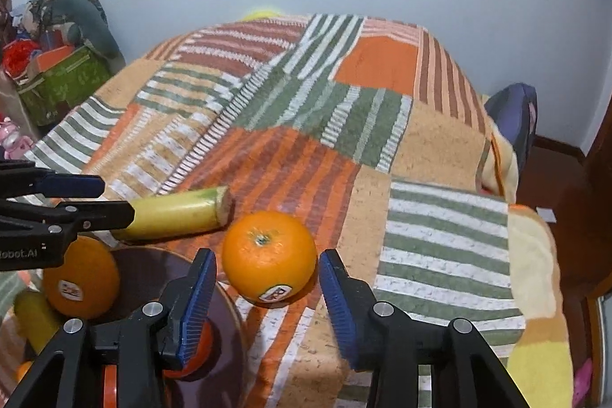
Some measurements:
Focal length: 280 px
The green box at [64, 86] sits 41.8 inches from the camera.
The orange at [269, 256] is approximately 2.4 inches in width.
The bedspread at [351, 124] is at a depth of 11.5 inches.
